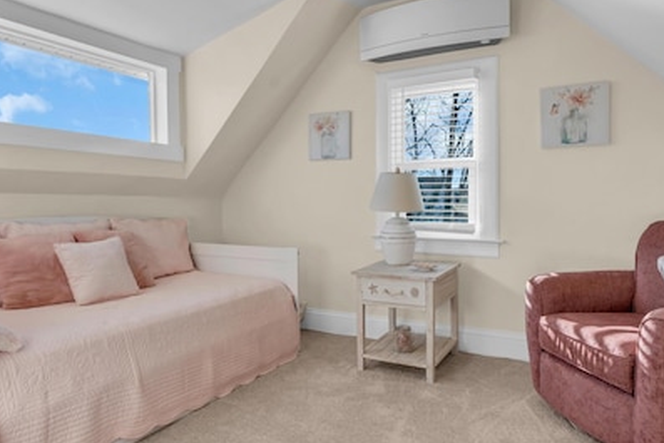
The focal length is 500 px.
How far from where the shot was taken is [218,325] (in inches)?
101

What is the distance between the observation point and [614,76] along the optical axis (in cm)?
280

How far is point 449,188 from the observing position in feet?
10.9

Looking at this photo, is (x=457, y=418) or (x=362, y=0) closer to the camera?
(x=457, y=418)

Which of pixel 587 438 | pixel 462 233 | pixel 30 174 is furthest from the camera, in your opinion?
pixel 462 233

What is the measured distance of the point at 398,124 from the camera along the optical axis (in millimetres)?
3430

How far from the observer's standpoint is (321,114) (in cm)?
367

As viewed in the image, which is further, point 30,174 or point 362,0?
point 362,0

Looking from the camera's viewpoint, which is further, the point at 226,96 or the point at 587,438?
the point at 226,96

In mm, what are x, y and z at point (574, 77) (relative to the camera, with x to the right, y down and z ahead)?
(1408, -838, 2906)

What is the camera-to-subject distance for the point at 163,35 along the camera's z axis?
3269 mm

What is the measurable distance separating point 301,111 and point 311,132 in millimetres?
201

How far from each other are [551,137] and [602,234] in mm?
633

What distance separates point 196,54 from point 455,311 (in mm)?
2546

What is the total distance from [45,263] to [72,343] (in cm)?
82

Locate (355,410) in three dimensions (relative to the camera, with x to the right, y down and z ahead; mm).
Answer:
(111, 905, 2397)

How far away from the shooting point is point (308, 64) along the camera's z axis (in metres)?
3.60

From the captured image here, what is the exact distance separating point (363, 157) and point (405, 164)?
0.31 m

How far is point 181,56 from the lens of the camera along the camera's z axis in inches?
141

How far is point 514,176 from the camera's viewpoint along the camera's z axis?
311 centimetres

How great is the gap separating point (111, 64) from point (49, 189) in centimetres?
92

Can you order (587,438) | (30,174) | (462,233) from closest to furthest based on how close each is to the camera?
(587,438) → (30,174) → (462,233)

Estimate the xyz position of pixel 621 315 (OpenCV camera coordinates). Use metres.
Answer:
(1.38, 0.45, 2.41)
